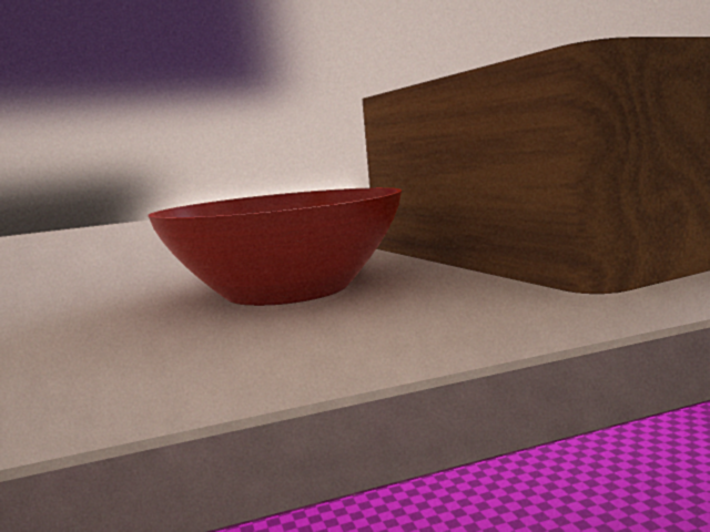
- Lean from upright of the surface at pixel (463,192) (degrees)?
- 0°
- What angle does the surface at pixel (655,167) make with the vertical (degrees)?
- 0°
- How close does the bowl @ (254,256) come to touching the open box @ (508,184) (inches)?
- 1.1 in
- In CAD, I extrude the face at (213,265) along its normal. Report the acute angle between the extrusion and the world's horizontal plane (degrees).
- 36°
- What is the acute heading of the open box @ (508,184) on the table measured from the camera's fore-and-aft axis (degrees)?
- 25°
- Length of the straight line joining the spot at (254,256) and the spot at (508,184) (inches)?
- 4.8 in
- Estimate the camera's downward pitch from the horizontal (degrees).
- 11°
